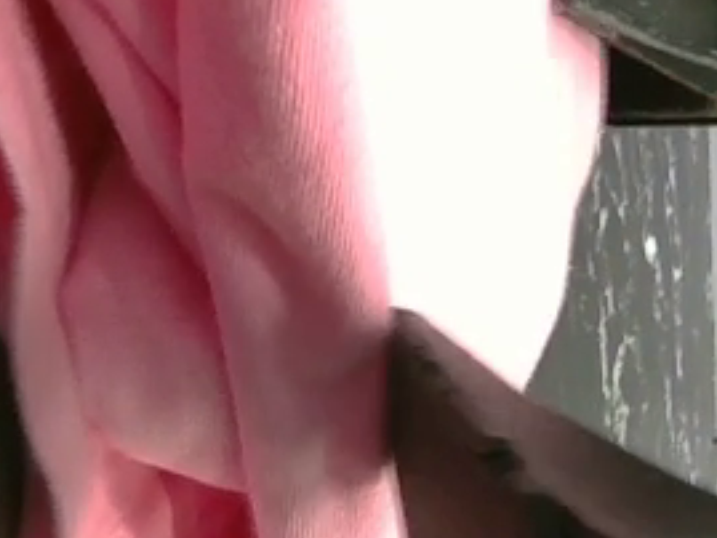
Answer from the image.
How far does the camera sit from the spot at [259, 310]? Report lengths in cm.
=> Around 11.7cm.
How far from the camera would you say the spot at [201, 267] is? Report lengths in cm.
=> Approximately 11.9cm.
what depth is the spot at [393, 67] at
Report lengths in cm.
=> 13.5cm from the camera.
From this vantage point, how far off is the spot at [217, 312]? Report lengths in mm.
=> 117mm, roughly.
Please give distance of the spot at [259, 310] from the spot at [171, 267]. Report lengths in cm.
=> The distance is about 1.2cm.
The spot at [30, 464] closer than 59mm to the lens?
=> Nope.
